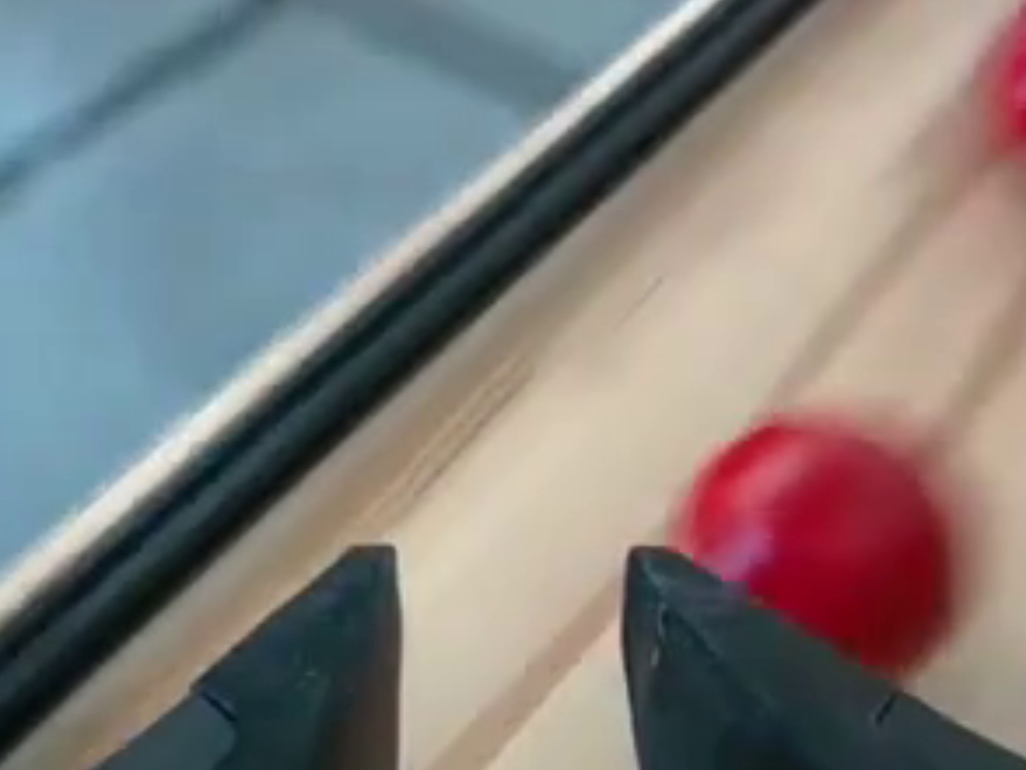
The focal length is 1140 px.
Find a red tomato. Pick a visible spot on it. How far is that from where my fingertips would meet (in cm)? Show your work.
Where the fingertips would meet: pixel (525, 607), depth ≈ 11.0 cm
Red tomato: pixel (814, 523), depth ≈ 24.2 cm
Forward = object depth − fingertip depth = 24.2 − 11.0 = 13.2 cm
Right of the fingertips ≈ 7.4 cm
Down from the fingertips ≈ 0.5 cm
Distance = √(forward² + right² + down²) = √(13.2² + 7.4² + 0.5²) = 15.1 cm
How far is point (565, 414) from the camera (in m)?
0.333
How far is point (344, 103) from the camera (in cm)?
182.8
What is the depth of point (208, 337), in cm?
155.2
